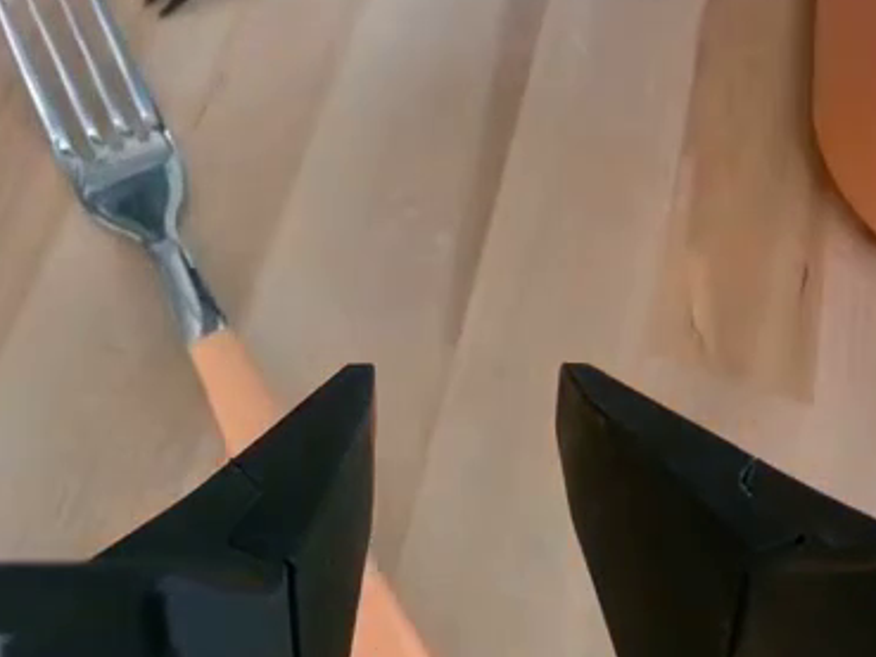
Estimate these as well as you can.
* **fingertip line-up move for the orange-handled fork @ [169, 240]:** 0.063 m left / 0.003 m up
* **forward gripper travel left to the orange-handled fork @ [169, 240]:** 0.063 m
